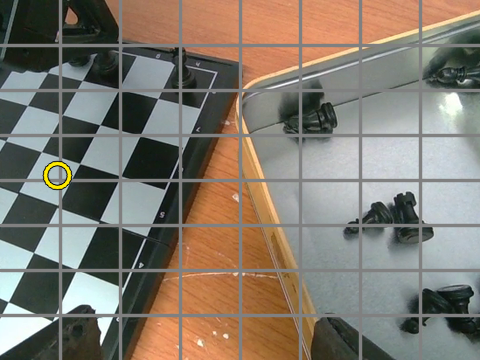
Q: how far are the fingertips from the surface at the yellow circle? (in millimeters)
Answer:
176
